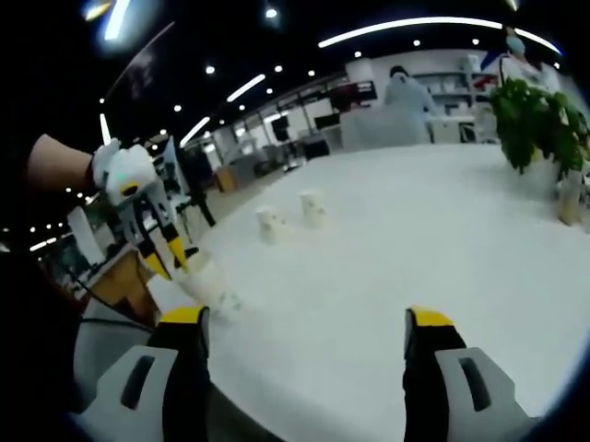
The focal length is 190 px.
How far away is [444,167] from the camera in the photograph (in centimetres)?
52.9

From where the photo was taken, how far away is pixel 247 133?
204.52 inches

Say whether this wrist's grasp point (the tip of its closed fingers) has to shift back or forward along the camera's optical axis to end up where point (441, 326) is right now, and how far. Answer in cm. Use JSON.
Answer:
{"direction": "back", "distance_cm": 6.0}

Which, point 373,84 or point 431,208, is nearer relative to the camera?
point 431,208

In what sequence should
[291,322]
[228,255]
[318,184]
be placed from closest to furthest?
[291,322] < [228,255] < [318,184]

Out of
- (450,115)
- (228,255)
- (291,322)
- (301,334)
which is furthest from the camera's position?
(450,115)

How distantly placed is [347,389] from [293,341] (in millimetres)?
94

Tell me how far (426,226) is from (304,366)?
0.313m

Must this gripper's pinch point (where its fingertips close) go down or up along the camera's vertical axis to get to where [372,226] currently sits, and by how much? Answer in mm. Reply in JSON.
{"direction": "up", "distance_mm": 52}

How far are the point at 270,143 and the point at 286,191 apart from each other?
5.175 meters

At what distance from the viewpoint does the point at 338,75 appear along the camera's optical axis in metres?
4.049

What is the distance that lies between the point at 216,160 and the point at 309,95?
10.853 ft

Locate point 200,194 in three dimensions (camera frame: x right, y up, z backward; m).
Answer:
(-0.463, 0.131, -0.778)

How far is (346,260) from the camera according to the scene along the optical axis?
0.321 m

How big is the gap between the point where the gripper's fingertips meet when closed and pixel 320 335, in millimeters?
116

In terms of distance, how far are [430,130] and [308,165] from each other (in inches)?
81.68

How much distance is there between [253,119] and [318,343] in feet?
19.693

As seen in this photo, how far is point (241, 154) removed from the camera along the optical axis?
5376 mm

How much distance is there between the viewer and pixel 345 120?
1092 millimetres

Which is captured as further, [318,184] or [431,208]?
[318,184]

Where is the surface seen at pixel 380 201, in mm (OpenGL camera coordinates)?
(191, 58, -467)

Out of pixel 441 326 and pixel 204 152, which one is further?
pixel 204 152

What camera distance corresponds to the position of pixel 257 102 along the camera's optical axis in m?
4.795

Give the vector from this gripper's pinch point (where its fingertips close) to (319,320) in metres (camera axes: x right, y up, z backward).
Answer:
(0.008, -0.070, -0.104)

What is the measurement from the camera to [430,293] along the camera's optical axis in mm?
203

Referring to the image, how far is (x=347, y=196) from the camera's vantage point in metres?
0.551

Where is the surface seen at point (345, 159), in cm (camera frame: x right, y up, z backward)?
(21.8, 34.6, -99.8)
